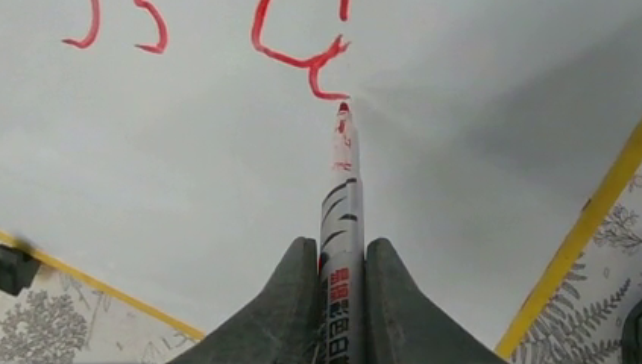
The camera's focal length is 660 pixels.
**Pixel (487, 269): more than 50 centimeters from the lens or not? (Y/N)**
N

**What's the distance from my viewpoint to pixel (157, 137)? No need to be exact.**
~25 centimeters

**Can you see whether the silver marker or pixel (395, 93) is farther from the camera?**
pixel (395, 93)

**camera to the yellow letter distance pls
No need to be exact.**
I don't see any yellow letter in this image.

